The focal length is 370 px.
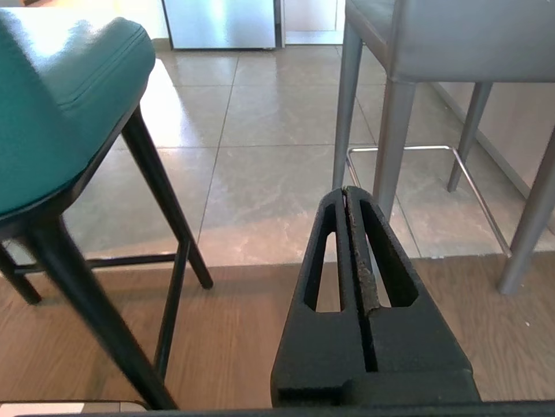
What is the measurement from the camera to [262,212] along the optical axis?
1.16 metres

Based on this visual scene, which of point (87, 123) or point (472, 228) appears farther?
point (472, 228)

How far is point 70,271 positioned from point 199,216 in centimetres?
74.8

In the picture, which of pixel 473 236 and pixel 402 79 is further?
pixel 473 236

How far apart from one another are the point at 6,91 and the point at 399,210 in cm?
104.0

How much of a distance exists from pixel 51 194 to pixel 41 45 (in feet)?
0.59

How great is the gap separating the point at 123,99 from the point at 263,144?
103.5cm

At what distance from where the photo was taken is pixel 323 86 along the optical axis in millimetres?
1894

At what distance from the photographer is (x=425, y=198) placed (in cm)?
116.8

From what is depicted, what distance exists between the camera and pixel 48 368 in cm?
80.7

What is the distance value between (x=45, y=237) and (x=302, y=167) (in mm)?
1035

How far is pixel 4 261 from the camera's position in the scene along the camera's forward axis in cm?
81.4

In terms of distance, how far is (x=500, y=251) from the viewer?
0.98m

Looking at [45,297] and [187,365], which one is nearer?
[187,365]

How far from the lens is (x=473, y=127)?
40.56 inches

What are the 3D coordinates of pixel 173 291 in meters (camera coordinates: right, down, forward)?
(-0.189, 0.152, 0.700)

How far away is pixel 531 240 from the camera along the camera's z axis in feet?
2.47

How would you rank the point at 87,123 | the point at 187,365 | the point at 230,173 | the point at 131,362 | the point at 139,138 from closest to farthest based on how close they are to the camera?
the point at 87,123
the point at 131,362
the point at 139,138
the point at 187,365
the point at 230,173

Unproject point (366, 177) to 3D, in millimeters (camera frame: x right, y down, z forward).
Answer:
(320, -110, 1289)

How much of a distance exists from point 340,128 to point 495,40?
1.772 ft

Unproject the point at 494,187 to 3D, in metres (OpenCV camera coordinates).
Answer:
(0.745, -0.072, 1.191)

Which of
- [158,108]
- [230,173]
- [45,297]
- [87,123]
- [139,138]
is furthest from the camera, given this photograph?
[158,108]

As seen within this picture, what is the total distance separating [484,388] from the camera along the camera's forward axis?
27.93 inches
